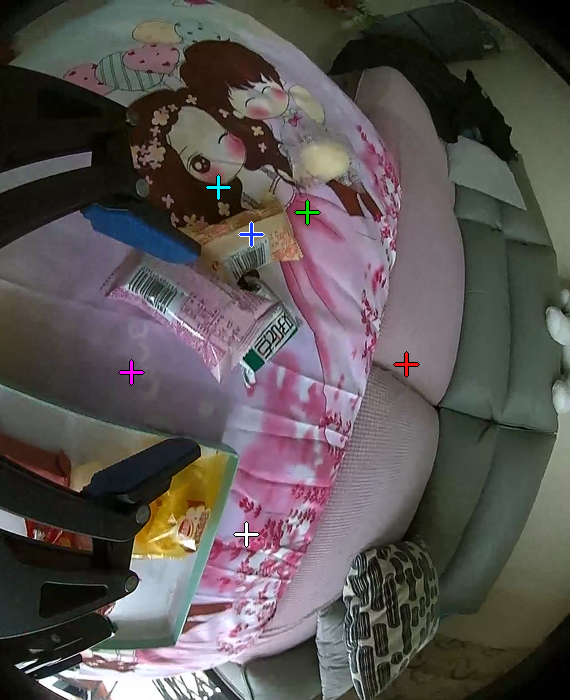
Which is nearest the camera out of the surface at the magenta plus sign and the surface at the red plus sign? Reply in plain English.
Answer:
I'd say the surface at the magenta plus sign.
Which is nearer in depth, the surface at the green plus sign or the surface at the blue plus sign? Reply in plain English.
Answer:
It's the surface at the blue plus sign.
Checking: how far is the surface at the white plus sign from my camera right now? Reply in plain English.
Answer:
The surface at the white plus sign sits about 23.5cm away.
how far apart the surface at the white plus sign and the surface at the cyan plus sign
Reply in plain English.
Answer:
Best guess: 33.7cm.
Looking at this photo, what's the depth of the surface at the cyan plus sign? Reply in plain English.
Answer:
Depth: 19.4cm.
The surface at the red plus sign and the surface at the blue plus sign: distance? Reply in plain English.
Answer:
That's roughly 44.9cm.
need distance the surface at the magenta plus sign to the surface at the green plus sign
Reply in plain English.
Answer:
Straight line: 22.4cm.
